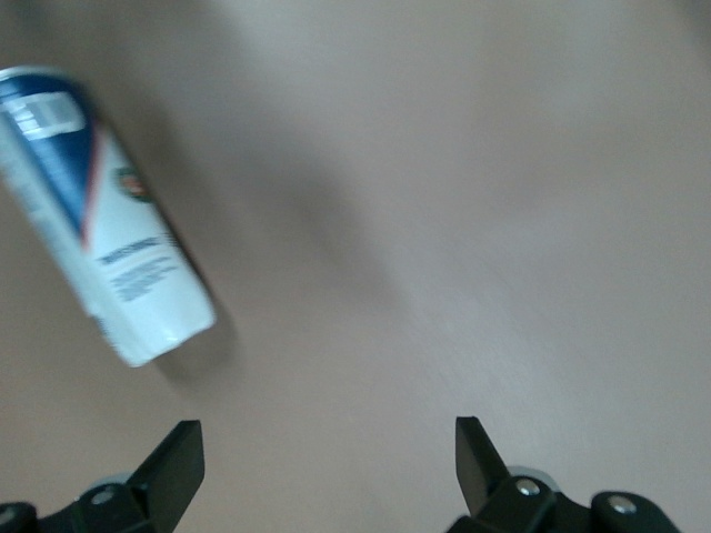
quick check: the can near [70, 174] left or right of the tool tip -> left
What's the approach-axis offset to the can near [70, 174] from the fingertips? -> about 0.124 meters
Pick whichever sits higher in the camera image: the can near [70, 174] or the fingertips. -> the can near [70, 174]
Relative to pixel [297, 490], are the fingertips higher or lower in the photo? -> higher
